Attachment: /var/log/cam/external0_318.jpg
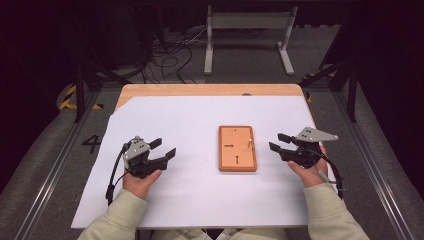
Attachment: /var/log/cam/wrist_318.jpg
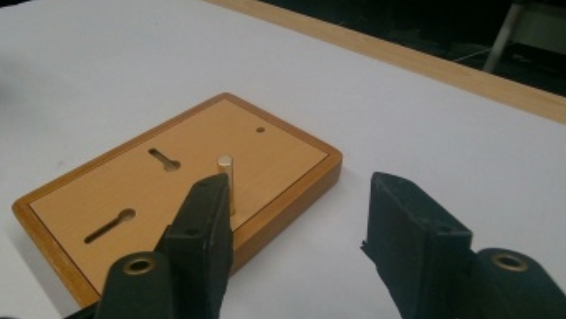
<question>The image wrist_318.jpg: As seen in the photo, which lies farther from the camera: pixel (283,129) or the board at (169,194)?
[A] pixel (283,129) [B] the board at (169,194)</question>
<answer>A</answer>
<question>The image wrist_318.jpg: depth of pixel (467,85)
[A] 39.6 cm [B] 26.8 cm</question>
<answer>A</answer>
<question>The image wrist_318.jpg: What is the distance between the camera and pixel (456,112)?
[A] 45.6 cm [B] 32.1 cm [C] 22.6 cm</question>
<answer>B</answer>
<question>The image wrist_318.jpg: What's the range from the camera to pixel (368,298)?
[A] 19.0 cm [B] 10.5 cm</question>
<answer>A</answer>
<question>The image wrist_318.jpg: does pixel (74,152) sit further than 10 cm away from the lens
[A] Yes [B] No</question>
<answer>A</answer>
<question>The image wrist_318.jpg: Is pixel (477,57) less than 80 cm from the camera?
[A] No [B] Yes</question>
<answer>A</answer>
